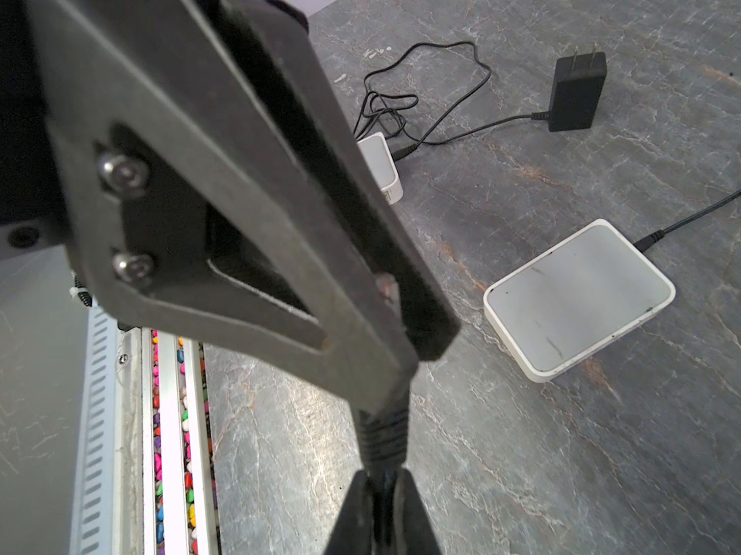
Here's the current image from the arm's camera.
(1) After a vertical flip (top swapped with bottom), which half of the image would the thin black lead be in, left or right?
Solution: Right
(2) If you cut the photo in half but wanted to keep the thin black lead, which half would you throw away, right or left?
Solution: Left
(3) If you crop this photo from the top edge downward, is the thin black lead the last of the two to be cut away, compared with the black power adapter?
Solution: Yes
